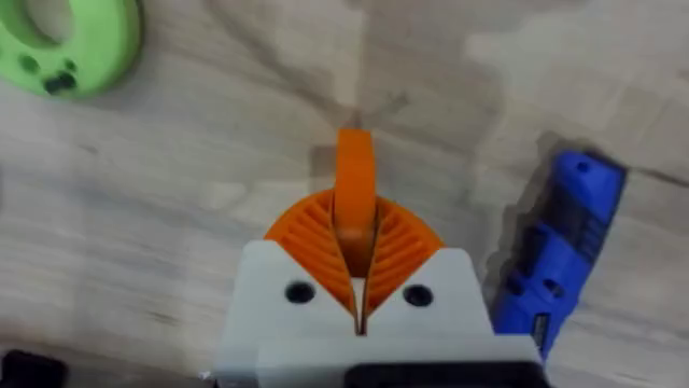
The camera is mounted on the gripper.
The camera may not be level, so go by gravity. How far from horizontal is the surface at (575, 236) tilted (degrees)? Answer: Around 13 deg.
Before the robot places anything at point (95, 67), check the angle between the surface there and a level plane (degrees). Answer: Around 1 deg.
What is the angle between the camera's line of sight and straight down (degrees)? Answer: Around 26 deg.
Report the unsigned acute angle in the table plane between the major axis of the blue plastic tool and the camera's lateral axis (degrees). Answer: Around 80 deg.
